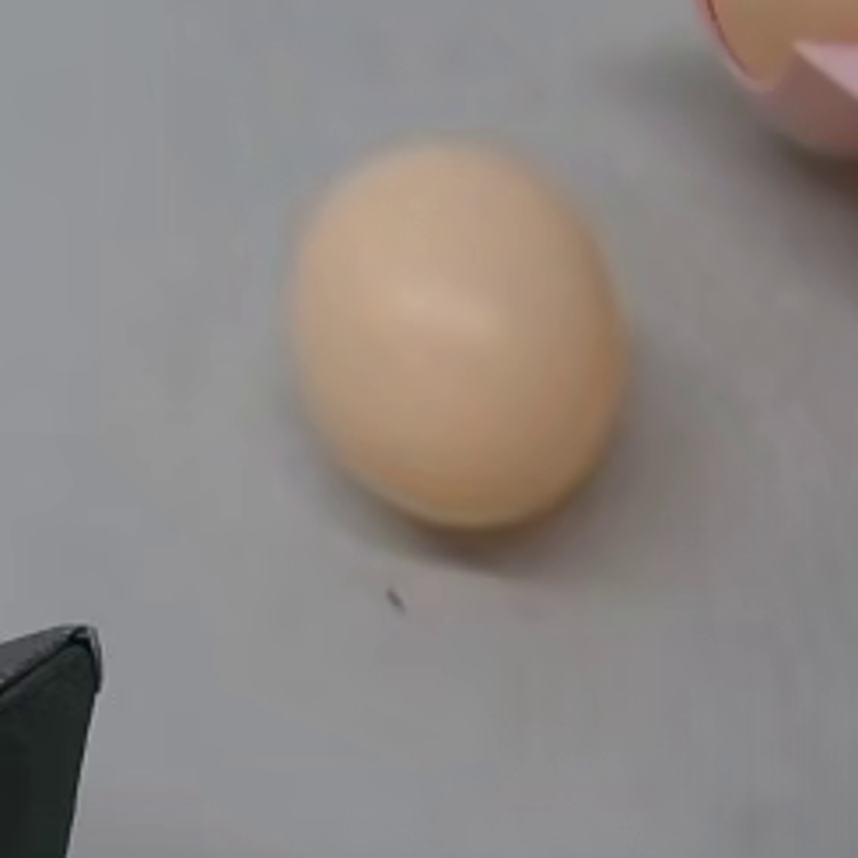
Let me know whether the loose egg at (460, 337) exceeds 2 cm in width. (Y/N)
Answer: Y
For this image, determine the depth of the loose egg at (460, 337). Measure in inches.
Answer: Close to 5.9 in.
